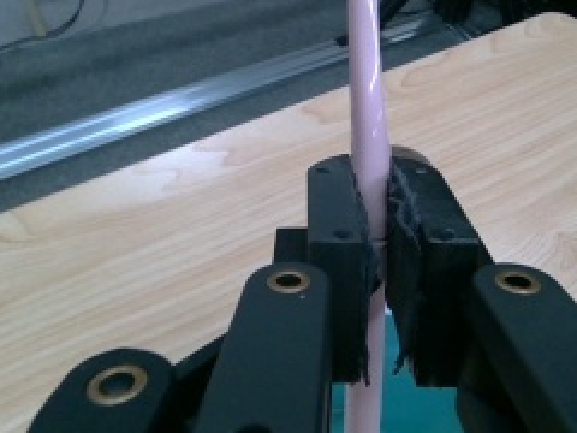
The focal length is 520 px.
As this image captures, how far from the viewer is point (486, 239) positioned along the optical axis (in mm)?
314

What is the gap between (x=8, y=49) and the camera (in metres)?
1.36

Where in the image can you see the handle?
(364, 51)

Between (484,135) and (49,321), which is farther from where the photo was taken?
(484,135)

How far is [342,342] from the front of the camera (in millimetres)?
81

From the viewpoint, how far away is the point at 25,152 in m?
1.16

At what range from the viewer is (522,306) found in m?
0.07

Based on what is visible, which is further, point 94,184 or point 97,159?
point 97,159

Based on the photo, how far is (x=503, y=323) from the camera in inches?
2.52

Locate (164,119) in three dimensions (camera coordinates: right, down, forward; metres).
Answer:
(-0.291, -0.231, 1.244)

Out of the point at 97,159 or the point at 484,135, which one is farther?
the point at 97,159

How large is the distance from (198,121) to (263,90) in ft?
0.64

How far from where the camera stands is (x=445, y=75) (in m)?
0.40

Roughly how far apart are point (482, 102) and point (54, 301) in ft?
1.03

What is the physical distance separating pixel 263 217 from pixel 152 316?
0.08m

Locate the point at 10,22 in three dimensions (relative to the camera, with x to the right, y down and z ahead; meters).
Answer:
(-0.745, -0.522, 1.418)

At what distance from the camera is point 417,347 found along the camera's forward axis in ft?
0.27
